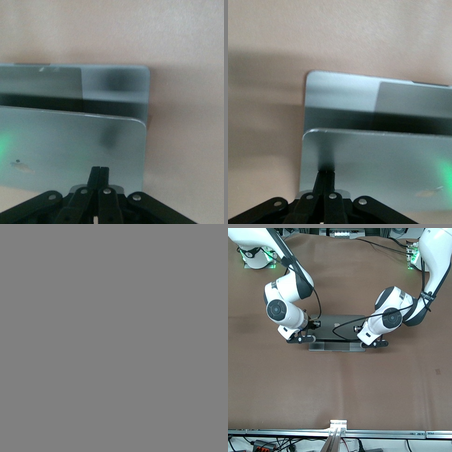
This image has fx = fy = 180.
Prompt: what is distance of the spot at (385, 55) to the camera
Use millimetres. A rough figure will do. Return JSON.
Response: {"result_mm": 210}

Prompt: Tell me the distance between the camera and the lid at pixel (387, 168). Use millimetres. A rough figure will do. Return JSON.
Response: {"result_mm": 170}

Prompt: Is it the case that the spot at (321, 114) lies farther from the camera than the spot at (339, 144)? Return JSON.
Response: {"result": true}

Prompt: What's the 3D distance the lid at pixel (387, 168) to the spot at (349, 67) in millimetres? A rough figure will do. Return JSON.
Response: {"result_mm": 116}

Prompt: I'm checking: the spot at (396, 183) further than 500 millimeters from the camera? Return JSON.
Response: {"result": false}

